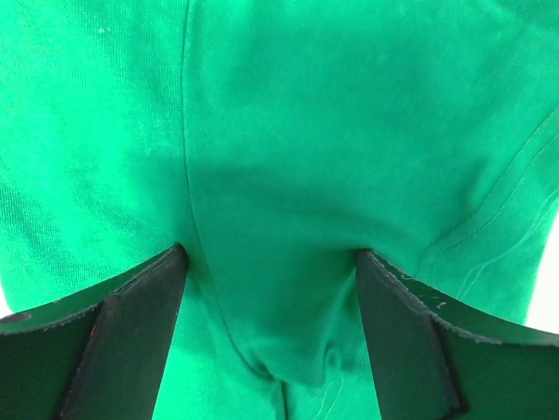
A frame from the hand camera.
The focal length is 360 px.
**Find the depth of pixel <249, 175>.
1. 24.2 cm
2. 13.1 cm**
2

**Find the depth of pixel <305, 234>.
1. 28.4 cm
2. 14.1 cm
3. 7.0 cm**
2

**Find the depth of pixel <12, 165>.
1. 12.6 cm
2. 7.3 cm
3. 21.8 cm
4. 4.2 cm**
1

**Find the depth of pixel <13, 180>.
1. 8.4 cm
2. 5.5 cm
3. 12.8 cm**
3

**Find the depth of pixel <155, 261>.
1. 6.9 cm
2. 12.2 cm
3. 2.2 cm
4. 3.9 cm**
2

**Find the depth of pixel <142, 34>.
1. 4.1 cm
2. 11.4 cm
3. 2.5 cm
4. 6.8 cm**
2

